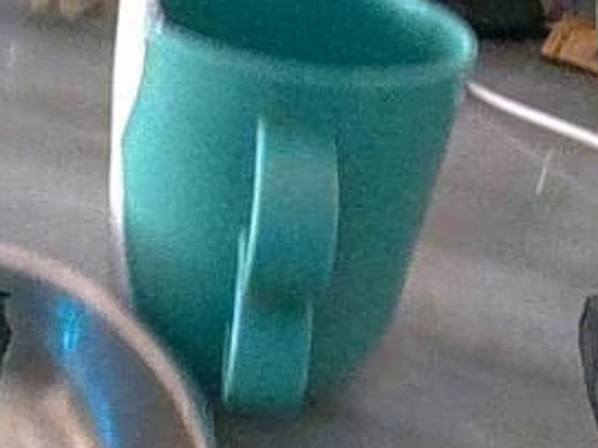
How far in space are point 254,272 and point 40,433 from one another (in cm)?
6.0

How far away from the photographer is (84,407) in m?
0.184

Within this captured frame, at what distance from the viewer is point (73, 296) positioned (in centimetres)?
20.0

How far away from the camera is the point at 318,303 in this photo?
0.196m

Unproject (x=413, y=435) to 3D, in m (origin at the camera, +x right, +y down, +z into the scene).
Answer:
(0.028, 0.053, 0.224)

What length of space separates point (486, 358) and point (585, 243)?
98mm

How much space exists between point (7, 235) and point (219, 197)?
0.110 metres

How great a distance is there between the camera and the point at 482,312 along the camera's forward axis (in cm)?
28.1

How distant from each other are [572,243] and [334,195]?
0.186 m

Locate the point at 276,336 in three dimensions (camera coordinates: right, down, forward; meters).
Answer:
(-0.005, 0.023, 0.178)

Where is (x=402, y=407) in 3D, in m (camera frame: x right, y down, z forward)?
(0.026, 0.048, 0.232)

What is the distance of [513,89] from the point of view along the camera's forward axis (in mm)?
470

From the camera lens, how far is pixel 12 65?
0.398m

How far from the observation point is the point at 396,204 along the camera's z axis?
19.7 centimetres

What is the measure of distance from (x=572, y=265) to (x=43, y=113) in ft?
0.691

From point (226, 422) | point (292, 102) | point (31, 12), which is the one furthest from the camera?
point (31, 12)

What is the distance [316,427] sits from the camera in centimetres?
21.9

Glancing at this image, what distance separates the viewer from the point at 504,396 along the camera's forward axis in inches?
9.60

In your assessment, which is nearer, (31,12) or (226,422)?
(226,422)

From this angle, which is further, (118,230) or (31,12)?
(31,12)

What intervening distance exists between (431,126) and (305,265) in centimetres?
4.7

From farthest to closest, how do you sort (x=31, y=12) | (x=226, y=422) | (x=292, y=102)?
(x=31, y=12), (x=226, y=422), (x=292, y=102)
